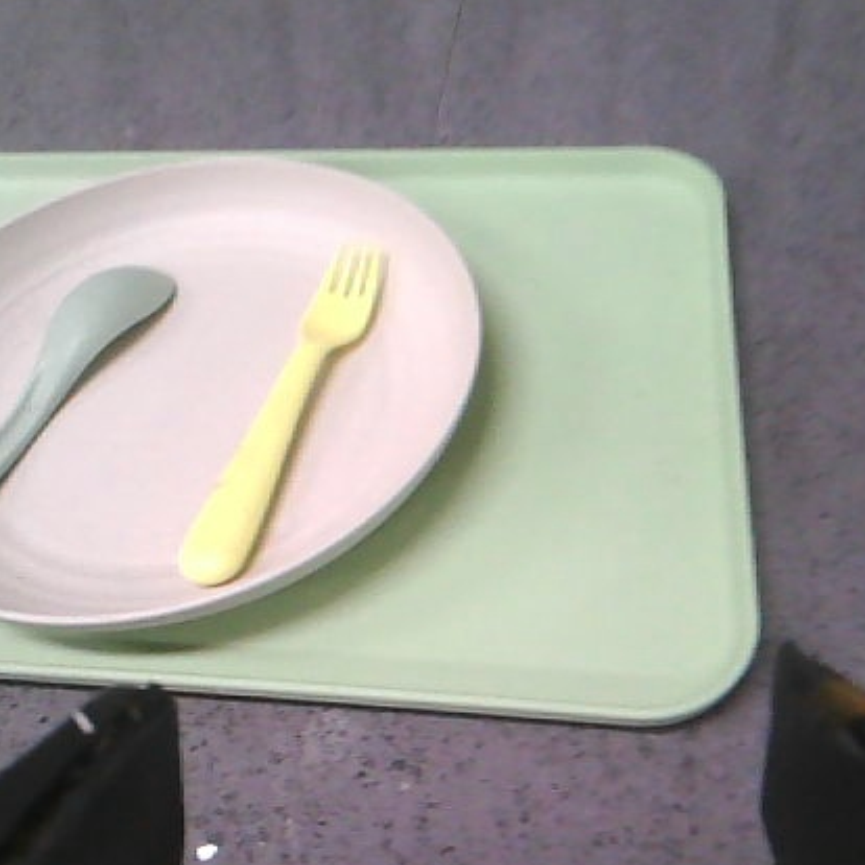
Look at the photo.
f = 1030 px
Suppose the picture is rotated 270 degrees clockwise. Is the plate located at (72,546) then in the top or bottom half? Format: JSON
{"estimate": "bottom"}
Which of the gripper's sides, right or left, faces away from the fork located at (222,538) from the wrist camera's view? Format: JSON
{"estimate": "right"}
